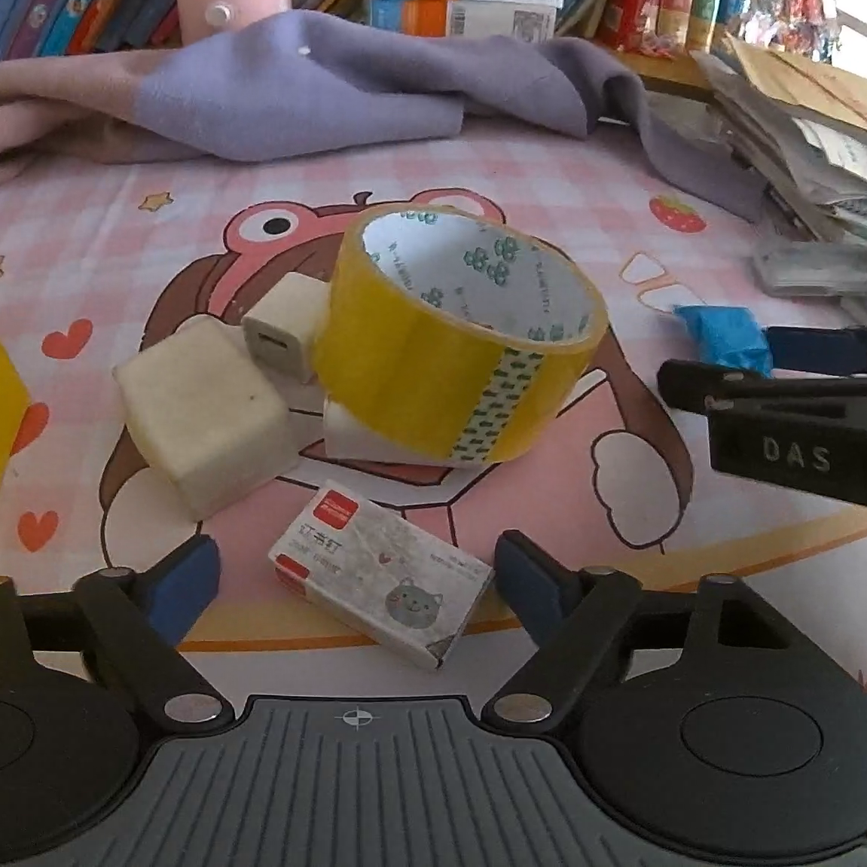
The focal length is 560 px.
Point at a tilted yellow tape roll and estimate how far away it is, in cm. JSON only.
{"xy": [457, 348], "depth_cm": 13.3}
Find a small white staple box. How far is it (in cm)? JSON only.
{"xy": [380, 583], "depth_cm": 14.0}
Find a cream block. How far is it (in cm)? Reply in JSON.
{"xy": [203, 421], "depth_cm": 15.6}
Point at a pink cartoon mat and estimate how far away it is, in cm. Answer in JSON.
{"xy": [510, 190], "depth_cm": 28.6}
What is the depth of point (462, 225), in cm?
18.8
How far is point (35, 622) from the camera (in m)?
0.080
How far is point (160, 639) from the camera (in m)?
0.074
